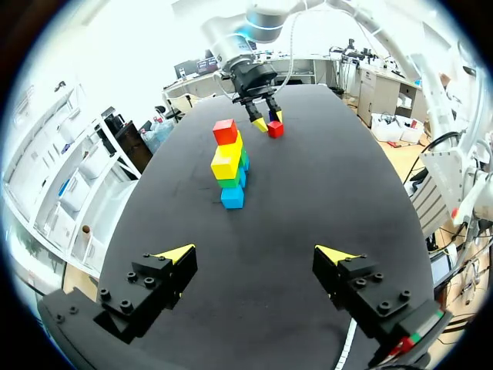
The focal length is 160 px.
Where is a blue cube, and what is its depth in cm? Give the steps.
Pixel: (232, 196)
Edge pixels: (232, 188), (232, 208)
Apparent span = 208 − 188 = 20 px
True span ≈ 3.4 cm
Distance from the camera = focal length × true span / apparent span = 160 × 3.4 / 20 = 27.2 cm
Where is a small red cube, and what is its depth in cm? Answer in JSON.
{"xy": [276, 127], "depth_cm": 37.2}
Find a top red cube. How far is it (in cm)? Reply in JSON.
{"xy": [225, 130], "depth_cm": 23.0}
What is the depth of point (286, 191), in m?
0.283
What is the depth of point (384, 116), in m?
1.333
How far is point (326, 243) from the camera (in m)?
0.209
